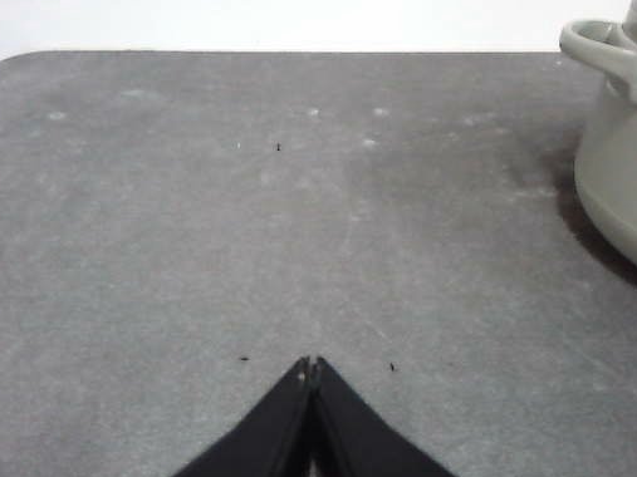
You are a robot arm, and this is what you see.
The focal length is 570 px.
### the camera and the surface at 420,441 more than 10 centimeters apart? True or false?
True

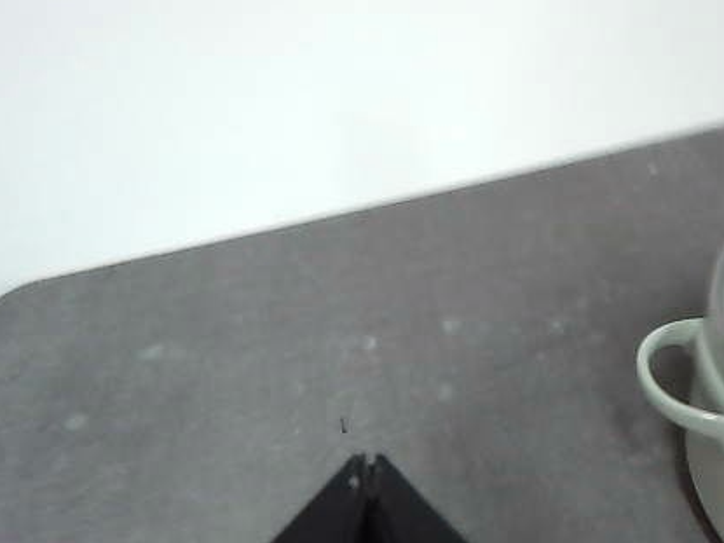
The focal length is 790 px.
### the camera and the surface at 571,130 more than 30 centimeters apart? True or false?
True

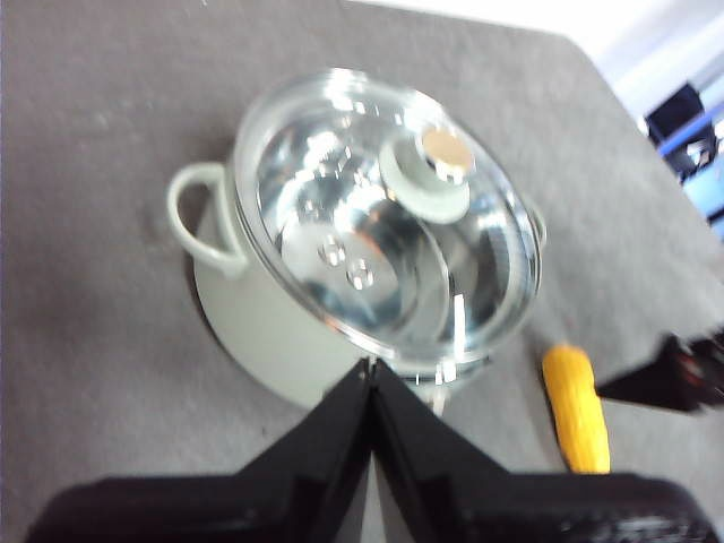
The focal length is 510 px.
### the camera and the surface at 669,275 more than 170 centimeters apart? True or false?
False

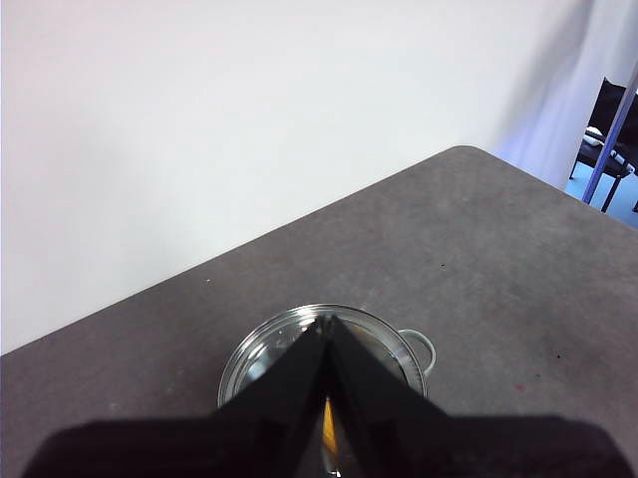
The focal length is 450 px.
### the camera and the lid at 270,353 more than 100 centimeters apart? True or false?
False

